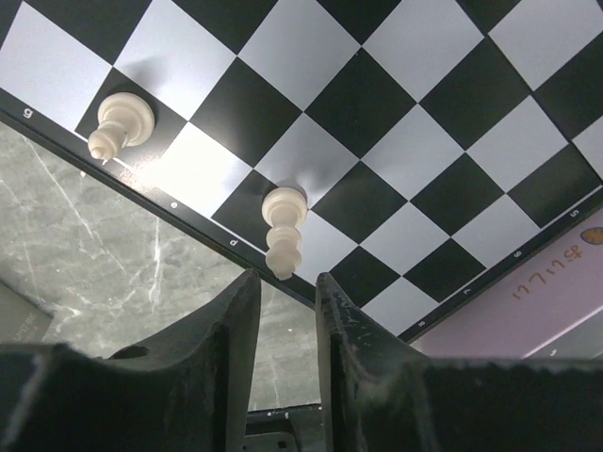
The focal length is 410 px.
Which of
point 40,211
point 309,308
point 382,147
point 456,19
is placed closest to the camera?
point 456,19

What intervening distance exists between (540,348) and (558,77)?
12.3 centimetres

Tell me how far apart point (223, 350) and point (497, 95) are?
0.142 meters

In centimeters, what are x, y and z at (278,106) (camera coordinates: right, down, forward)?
(-0.9, -4.6, 15.6)

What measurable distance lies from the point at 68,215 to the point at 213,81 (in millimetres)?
106

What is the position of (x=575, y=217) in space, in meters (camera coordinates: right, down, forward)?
(0.131, -0.004, 0.193)

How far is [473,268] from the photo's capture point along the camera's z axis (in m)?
0.208

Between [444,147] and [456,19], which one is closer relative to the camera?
[456,19]

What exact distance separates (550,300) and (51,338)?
0.280 meters

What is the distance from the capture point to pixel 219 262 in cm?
21.8

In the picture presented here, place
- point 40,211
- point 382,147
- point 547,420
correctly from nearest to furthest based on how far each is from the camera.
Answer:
point 547,420
point 382,147
point 40,211

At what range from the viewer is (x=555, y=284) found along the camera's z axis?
7.91 inches

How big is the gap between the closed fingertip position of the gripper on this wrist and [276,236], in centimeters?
1.7

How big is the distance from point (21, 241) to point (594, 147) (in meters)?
0.272

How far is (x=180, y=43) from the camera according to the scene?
0.142 meters

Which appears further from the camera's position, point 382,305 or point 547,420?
point 382,305

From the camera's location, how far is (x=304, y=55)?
5.76 inches

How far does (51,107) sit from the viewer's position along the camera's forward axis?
0.500ft

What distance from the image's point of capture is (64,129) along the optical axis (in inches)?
6.18

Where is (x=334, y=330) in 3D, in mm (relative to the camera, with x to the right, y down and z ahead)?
(7, 23, 88)

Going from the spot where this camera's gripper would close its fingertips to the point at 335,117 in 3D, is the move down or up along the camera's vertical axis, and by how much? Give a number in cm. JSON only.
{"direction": "up", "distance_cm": 6.1}

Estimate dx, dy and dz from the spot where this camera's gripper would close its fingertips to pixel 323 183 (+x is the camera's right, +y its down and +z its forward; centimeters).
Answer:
(1.5, -3.7, 2.6)

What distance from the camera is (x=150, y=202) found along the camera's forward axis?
178 millimetres

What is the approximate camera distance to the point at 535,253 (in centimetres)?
20.5

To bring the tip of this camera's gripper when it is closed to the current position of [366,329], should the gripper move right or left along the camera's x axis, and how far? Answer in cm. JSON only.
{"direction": "right", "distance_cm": 1.9}

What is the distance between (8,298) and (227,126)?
159 millimetres

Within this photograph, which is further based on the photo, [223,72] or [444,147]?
[444,147]
